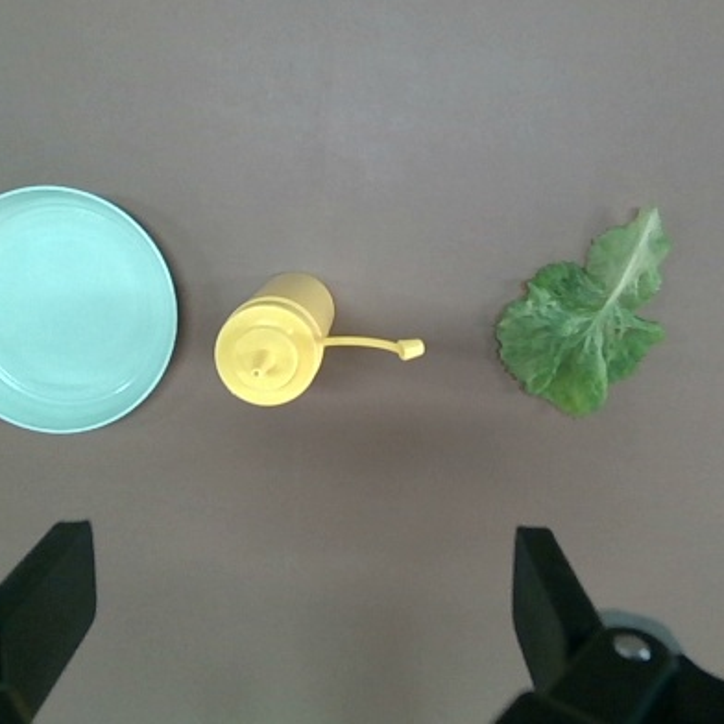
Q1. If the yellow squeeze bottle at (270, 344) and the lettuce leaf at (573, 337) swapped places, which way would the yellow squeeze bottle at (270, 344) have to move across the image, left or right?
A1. right

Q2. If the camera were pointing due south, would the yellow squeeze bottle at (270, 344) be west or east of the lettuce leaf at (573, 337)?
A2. east

